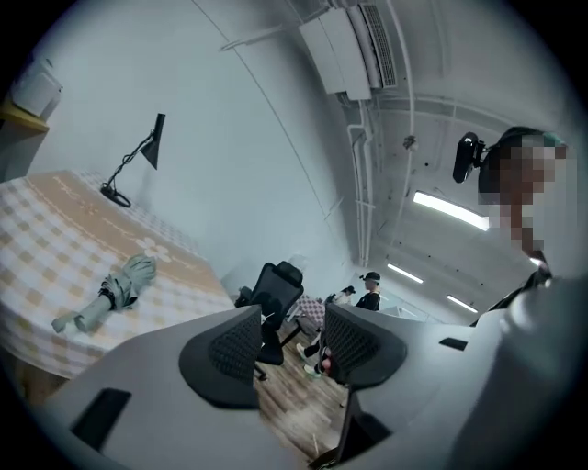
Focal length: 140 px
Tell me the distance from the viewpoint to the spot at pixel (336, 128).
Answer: 4.9 feet
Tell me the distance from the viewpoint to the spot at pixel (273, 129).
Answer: 3.4 feet
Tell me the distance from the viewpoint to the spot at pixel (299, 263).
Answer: 6.0 feet
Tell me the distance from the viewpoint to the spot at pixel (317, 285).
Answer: 8.7 feet
